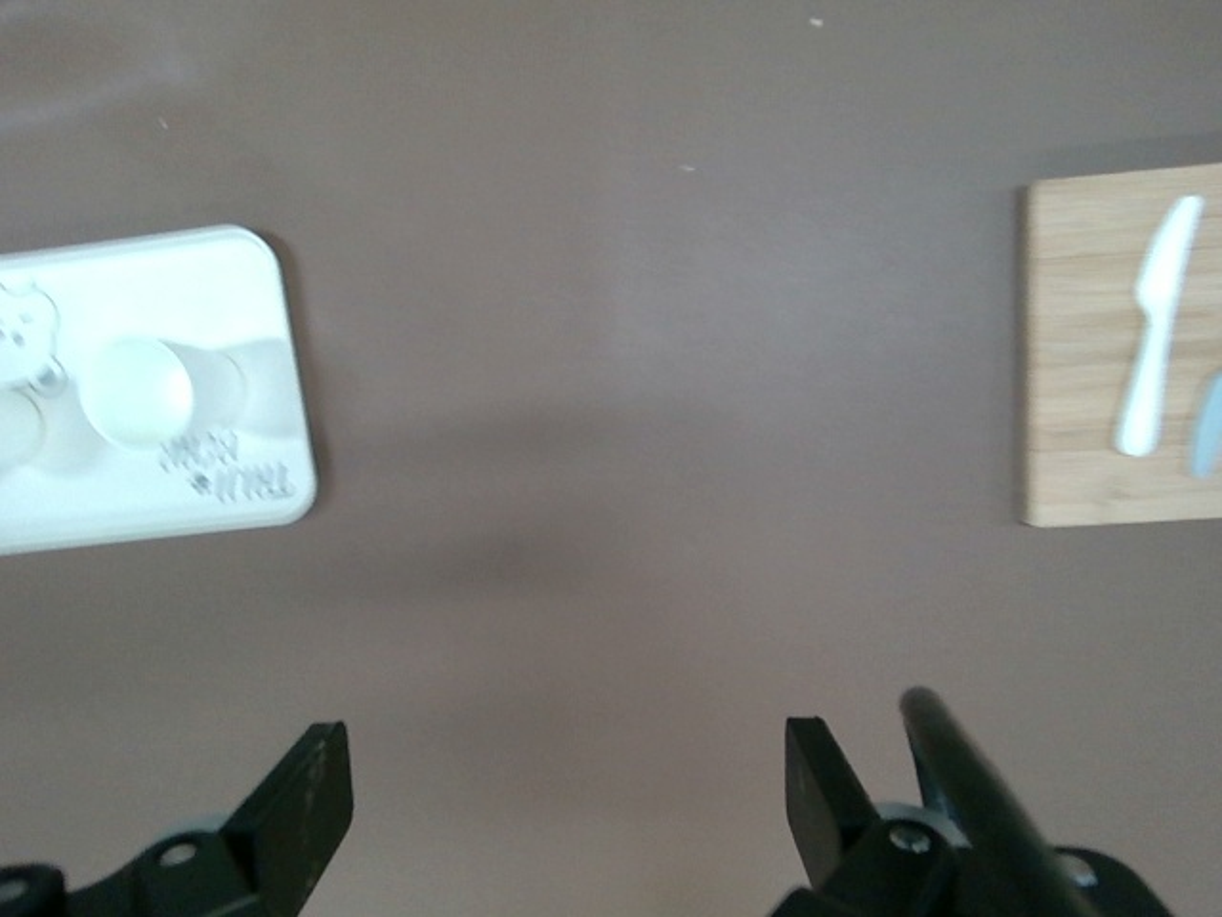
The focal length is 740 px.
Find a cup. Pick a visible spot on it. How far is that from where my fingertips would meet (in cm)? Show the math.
Where the fingertips would meet: pixel (567, 730), depth: about 16.4 cm
Cup: pixel (149, 390), depth: about 48.7 cm
Forward = object depth - fingertip depth = 48.7 - 16.4 = 32.3 cm
Right of the fingertips: about -29.9 cm
Down from the fingertips: about -10.7 cm
Total distance = sqrt(forward^2 + right^2 + down^2) = sqrt(32.3^2 + (-29.9)^2 + (-10.7)^2) = 45.3 cm
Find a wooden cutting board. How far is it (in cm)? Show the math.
Position in the image: (1093, 224)
Opposite edges: (1122, 174), (1122, 522)
Span in pixels = 522 - 174 = 348 px
Physical span: about 23.6 cm
Distance = focal length * physical span / span in pixels = 740 * 23.6 / 348 = 50.2 cm
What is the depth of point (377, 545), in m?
0.570
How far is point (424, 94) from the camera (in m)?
0.519
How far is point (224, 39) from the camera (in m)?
0.523
